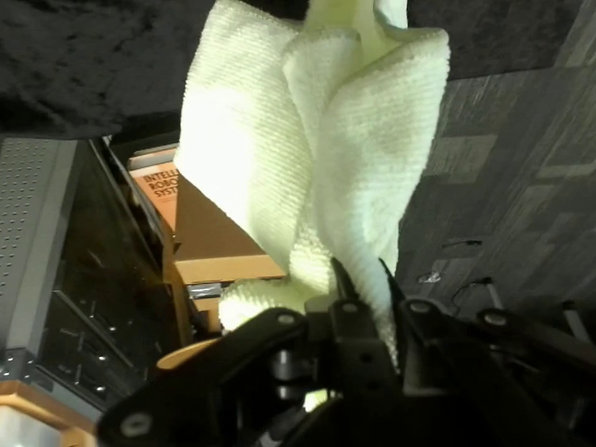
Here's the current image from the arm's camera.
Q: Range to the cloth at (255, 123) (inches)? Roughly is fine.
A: 7 in
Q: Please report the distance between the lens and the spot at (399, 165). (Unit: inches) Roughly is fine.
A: 6 in
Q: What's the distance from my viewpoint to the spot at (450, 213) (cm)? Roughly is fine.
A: 221 cm
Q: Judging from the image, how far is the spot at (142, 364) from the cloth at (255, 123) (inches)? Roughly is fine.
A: 65 in
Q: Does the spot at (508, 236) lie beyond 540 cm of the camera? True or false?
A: False
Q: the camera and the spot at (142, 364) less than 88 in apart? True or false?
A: True
